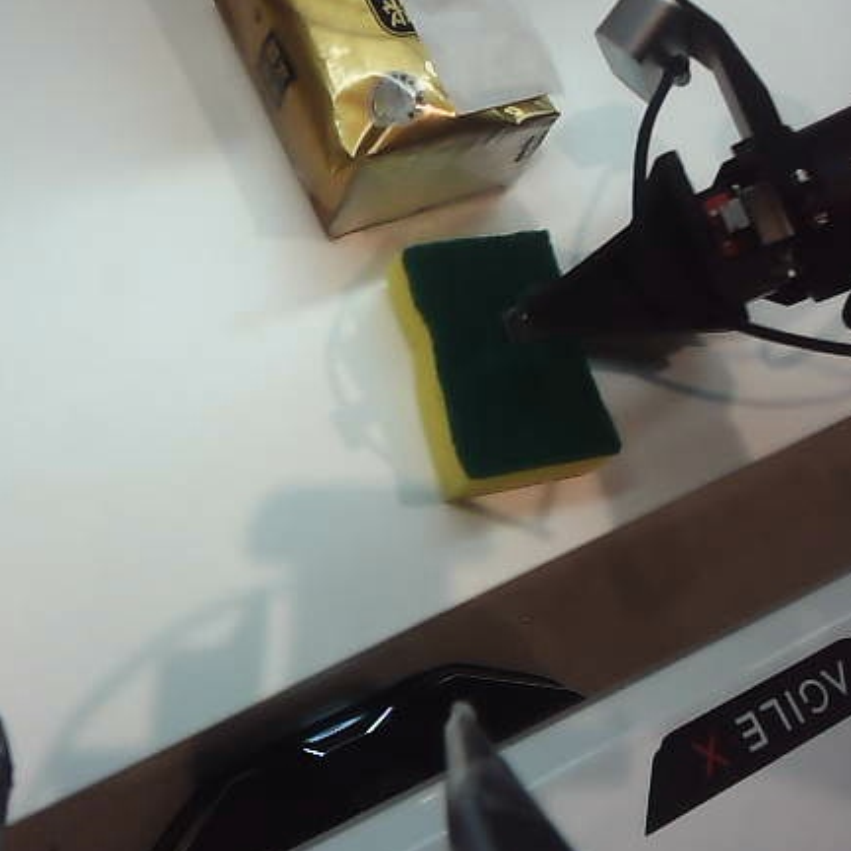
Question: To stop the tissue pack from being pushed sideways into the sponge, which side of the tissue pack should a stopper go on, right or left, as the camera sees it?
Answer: right

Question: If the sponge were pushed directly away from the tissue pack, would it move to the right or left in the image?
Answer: right

